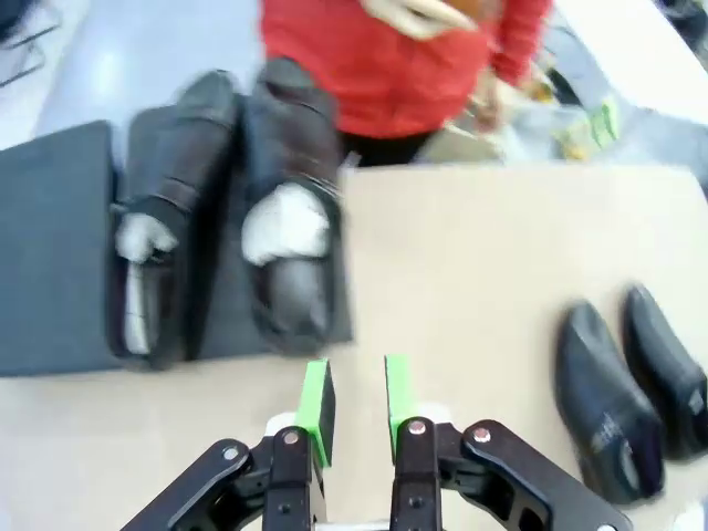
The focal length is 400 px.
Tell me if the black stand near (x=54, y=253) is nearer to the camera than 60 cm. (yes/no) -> yes
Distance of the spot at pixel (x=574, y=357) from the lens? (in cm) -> Close to 40.4 cm.
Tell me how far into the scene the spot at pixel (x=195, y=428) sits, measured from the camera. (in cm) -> Its depth is about 36.8 cm.
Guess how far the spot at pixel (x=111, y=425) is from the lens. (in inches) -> 13.9 in.
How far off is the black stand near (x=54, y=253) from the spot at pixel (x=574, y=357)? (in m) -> About 0.563 m apart.
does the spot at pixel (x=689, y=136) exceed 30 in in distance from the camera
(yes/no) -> yes
